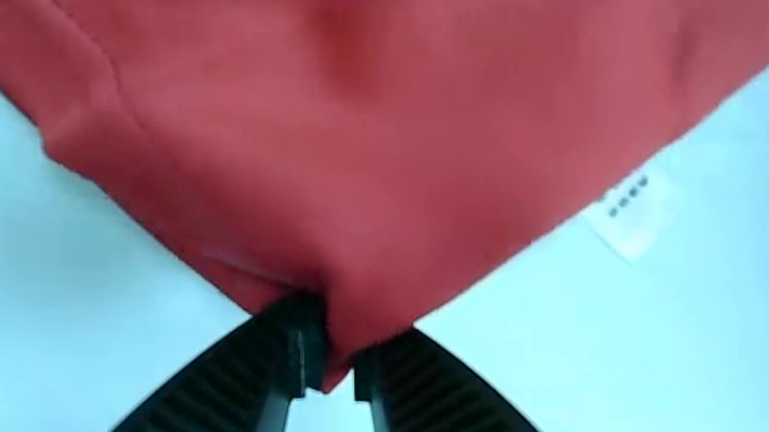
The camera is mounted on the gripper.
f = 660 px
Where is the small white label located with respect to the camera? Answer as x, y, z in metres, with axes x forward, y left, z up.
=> (0.146, -0.057, 0.002)
